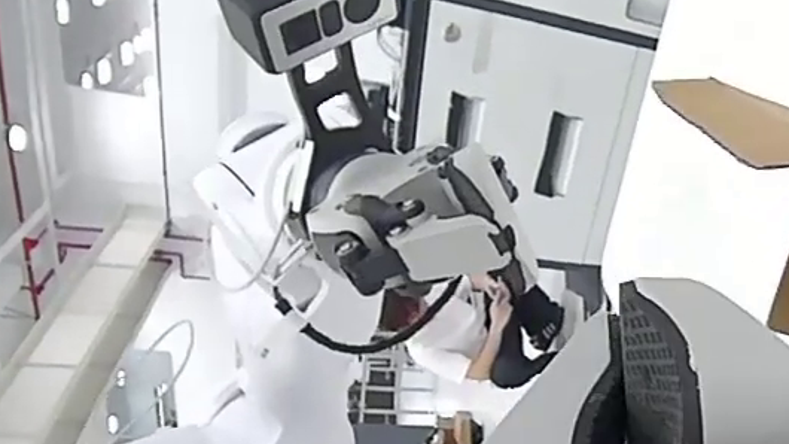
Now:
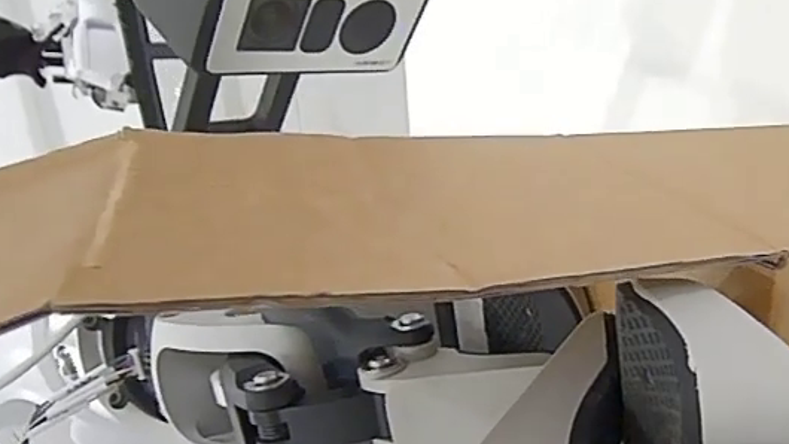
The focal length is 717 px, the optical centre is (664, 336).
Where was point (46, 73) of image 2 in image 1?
out of view
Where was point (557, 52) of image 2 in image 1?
out of view
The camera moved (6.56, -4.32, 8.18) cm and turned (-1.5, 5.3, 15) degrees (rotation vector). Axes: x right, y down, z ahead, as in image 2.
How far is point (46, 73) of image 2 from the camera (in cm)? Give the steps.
In image 1: out of view, so can't triangulate
Depth ≈ 187.8 cm
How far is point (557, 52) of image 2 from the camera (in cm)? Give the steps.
In image 1: out of view, so can't triangulate
Depth ≈ 34.3 cm
